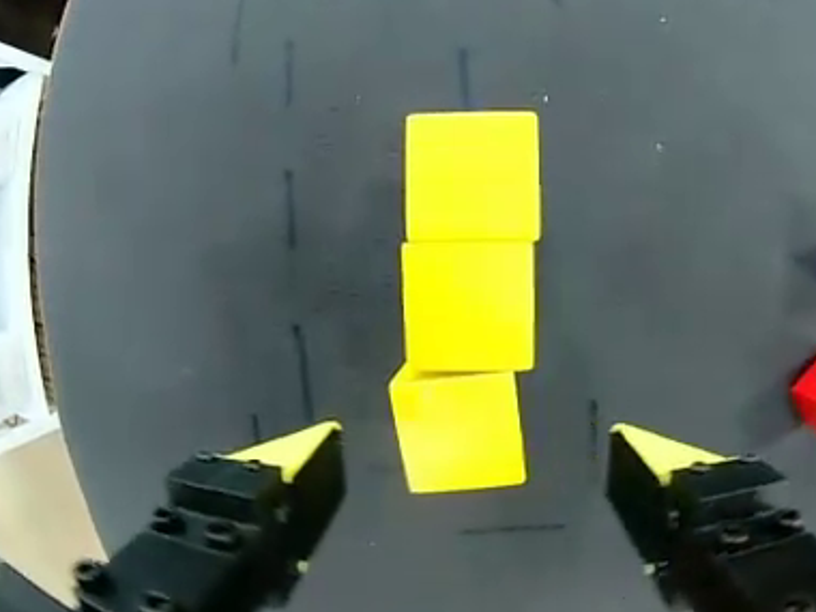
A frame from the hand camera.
### open gripper how much for the small bright-yellow cube seen at (464, 290), in cm? Reply in plain English.
The breadth of the small bright-yellow cube seen at (464, 290) is about 2.9 centimeters.

### open gripper how much for the yellow cube seen at (469, 162), in cm? Reply in plain English.
For the yellow cube seen at (469, 162), the width is 3.0 centimeters.

### Report the depth value at the yellow cube seen at (469, 162). Report lengths in cm. Reply in plain English.
The distance between the lens and the yellow cube seen at (469, 162) is 10.2 centimeters.

